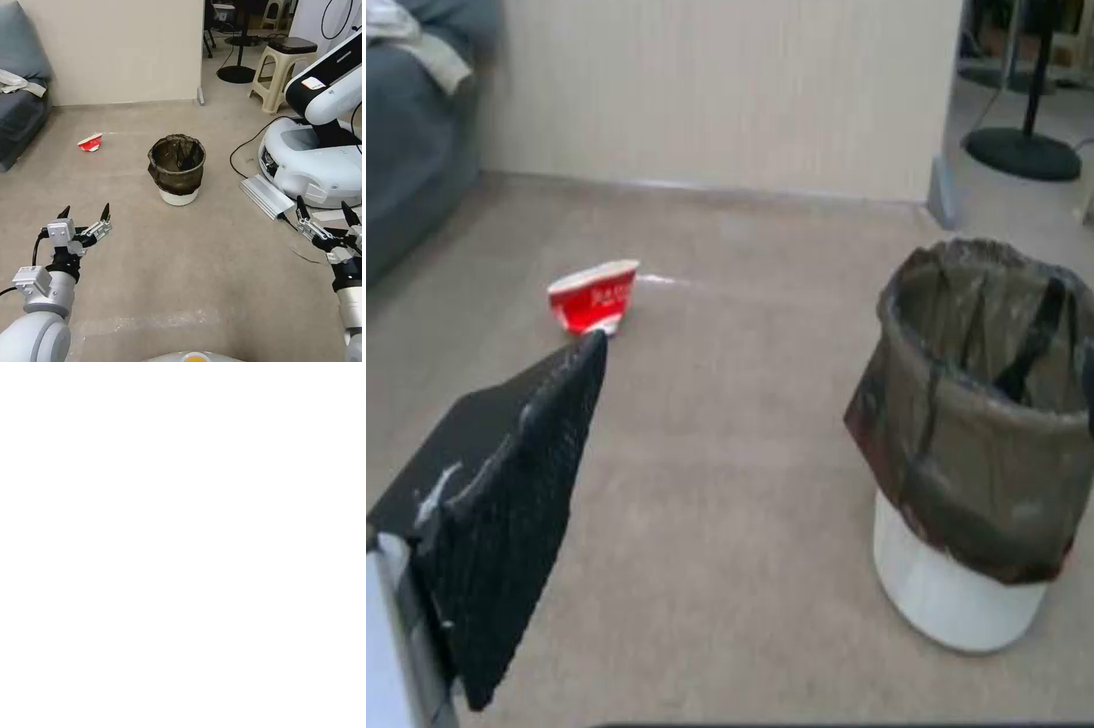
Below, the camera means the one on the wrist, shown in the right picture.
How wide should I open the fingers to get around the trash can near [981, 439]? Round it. 24 centimetres
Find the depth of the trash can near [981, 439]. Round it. 47 centimetres
